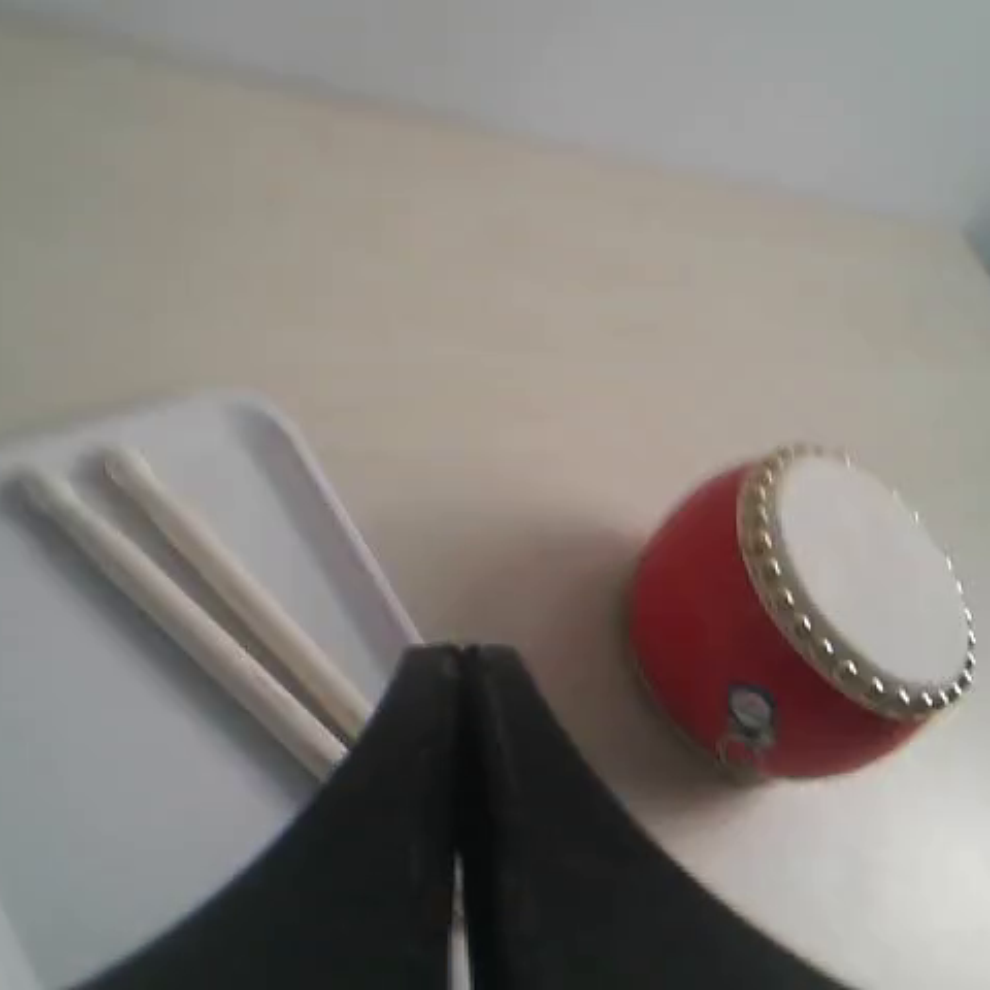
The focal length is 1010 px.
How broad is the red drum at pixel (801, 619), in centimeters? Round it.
14 centimeters.
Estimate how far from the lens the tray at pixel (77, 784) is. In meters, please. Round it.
0.33 meters.
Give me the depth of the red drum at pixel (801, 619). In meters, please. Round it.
0.39 meters.
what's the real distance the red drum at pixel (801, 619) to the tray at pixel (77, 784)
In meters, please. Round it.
0.26 meters.
